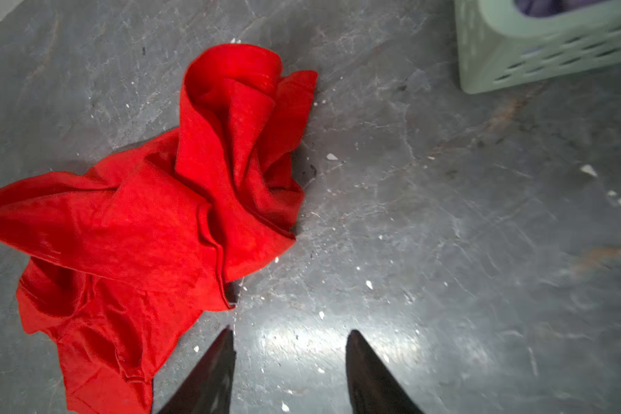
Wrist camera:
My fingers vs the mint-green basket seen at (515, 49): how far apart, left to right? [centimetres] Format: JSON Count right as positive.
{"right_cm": 10.1}
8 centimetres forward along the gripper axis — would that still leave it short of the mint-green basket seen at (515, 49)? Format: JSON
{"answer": false}
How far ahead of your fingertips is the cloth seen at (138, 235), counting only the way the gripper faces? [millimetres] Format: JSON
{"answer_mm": 154}
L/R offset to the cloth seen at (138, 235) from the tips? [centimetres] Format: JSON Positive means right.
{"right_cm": -16.5}
